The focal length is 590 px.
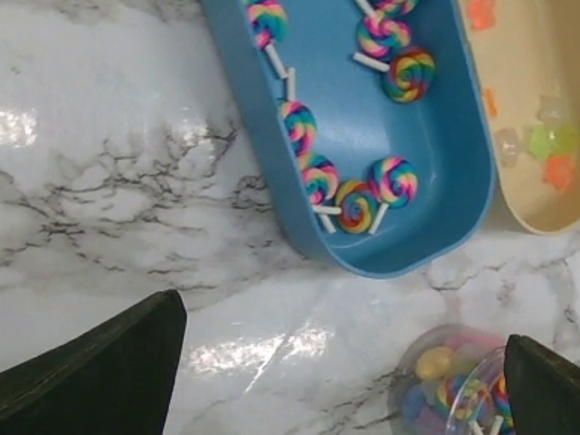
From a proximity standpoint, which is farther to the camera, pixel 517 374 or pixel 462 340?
pixel 462 340

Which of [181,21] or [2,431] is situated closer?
[2,431]

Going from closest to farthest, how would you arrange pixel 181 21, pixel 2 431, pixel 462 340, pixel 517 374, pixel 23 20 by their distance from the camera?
pixel 2 431
pixel 517 374
pixel 23 20
pixel 181 21
pixel 462 340

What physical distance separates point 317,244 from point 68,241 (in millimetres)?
99

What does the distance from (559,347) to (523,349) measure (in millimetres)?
268

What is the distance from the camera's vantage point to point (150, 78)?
0.26m

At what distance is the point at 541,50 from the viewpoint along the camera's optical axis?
33.6cm

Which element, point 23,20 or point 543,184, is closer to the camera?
point 23,20

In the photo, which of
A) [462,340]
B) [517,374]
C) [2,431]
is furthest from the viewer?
[462,340]

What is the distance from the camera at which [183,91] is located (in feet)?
0.85

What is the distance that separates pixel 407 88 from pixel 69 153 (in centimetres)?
15.5

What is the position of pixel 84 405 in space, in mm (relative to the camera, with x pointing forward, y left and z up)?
(104, 36, -33)

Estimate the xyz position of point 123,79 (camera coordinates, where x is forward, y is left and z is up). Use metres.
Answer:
(0.251, 0.066, 0.054)

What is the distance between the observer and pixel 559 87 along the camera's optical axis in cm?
34.0

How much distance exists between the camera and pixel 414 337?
0.31 metres

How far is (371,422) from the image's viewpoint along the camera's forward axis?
0.993 feet

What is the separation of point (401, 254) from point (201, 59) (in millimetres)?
124

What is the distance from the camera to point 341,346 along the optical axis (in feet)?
0.97

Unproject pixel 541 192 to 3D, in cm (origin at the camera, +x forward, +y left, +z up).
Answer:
(33.9, -15.1, 1.6)

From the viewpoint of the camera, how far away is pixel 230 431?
272 millimetres

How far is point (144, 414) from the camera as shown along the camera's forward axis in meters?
0.13

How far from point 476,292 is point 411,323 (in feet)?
0.16

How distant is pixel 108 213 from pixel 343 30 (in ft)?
0.44
